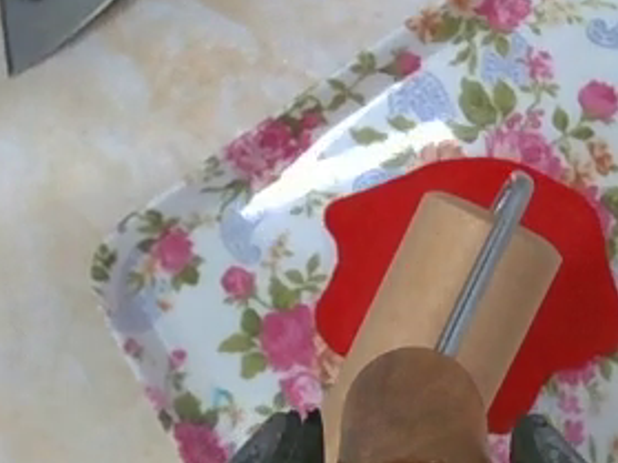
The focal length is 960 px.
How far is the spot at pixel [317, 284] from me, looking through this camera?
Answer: Roughly 37.1 cm.
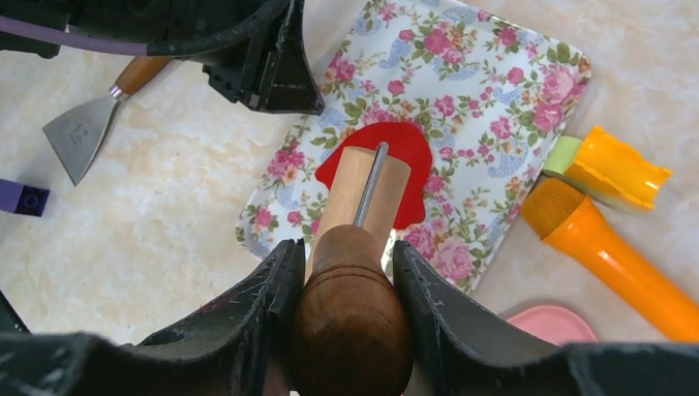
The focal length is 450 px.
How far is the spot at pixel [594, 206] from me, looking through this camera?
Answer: Roughly 32.6 cm.
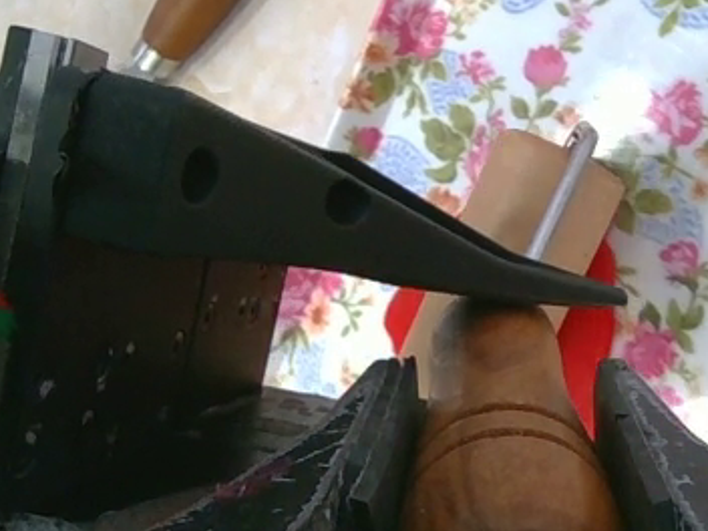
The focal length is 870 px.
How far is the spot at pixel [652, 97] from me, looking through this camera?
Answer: Roughly 25.4 cm.
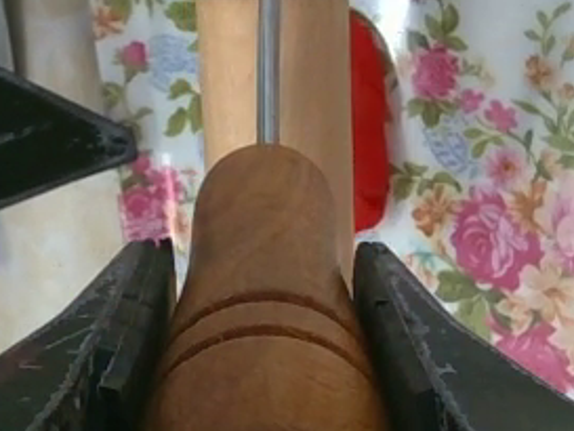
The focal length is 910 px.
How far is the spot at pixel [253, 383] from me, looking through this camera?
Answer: Roughly 8.9 cm.
